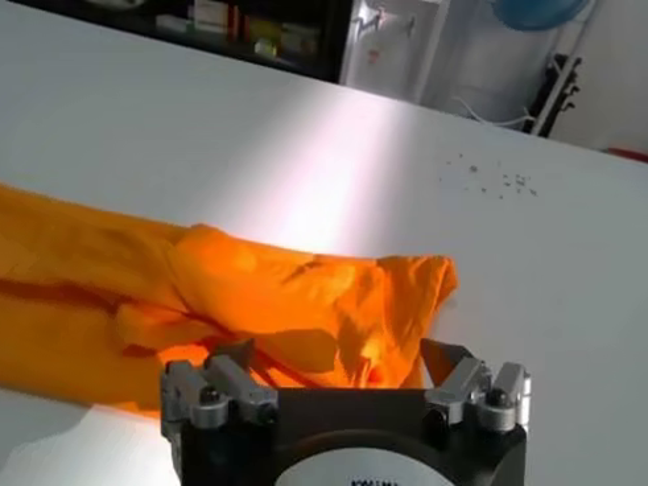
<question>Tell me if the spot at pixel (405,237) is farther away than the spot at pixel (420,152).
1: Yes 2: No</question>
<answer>2: No</answer>
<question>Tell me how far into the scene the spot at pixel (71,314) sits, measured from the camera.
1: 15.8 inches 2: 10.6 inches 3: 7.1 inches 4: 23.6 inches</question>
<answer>2: 10.6 inches</answer>
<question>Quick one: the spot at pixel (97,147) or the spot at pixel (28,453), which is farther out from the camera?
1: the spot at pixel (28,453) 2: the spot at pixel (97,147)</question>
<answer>2: the spot at pixel (97,147)</answer>
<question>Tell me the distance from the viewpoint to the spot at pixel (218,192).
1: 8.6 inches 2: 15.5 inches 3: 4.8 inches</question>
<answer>2: 15.5 inches</answer>
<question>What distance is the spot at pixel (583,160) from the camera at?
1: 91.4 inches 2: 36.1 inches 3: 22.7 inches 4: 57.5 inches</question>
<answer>3: 22.7 inches</answer>
